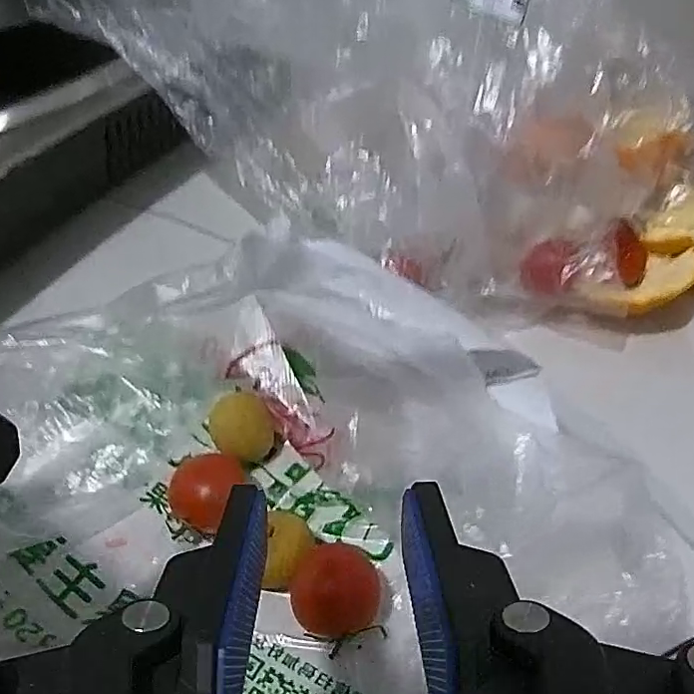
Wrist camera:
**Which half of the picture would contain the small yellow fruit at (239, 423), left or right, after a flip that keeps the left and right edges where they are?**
Left.

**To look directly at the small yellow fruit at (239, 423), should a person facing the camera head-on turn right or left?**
Right.

